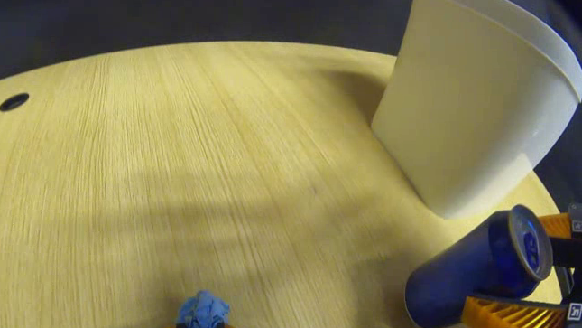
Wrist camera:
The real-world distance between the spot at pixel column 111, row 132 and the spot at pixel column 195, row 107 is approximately 4.1 inches.
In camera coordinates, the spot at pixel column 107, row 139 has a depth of 10.0 inches.
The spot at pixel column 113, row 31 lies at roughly 15.9 inches from the camera.
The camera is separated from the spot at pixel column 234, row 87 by 14.9 inches.
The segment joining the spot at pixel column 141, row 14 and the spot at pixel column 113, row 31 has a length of 2.4 inches.
